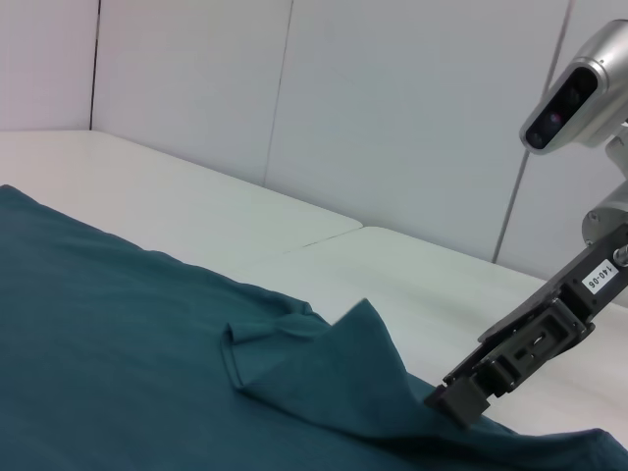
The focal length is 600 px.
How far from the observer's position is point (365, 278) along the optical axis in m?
0.661

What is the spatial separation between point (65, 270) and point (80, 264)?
0.021m

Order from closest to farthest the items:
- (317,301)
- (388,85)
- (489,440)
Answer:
1. (489,440)
2. (317,301)
3. (388,85)

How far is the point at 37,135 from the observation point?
993mm

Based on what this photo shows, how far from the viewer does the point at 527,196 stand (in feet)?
2.561

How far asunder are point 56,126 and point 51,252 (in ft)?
1.927

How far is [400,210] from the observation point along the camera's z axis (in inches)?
34.28

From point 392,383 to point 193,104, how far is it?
0.756m

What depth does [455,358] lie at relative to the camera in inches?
20.29

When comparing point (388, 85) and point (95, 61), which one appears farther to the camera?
point (95, 61)

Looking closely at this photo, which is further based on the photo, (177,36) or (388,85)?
(177,36)

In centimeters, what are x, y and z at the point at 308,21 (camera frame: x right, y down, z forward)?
(0.2, -32.2, 88.4)

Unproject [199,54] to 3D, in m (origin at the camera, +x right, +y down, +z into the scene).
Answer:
(-0.177, -0.305, 0.988)

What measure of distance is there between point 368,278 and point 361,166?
273 mm

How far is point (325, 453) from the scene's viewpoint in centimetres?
35.3

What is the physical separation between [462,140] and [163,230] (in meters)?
0.412

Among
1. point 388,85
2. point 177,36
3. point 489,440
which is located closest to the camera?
point 489,440

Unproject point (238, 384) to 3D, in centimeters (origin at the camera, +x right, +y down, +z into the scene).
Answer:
(-4.6, 9.7, 40.3)

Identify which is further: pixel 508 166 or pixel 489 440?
pixel 508 166

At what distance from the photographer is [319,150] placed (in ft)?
3.010

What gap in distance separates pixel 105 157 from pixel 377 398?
717 millimetres

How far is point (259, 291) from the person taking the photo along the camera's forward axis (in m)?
0.539

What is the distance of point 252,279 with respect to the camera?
0.594 metres
